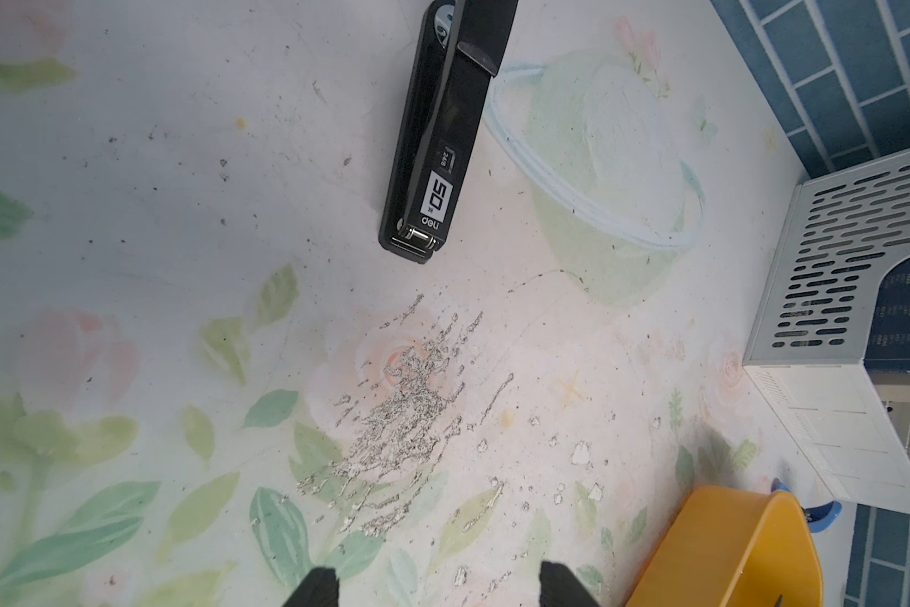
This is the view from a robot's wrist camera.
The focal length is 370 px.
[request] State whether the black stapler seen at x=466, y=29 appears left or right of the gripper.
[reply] It's right for the black stapler seen at x=466, y=29.
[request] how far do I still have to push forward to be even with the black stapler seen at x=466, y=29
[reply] That'd be 162 millimeters.
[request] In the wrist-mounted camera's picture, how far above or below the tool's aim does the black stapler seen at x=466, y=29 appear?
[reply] Jog 136 millimeters up.
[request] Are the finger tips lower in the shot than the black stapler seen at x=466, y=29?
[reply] Yes.
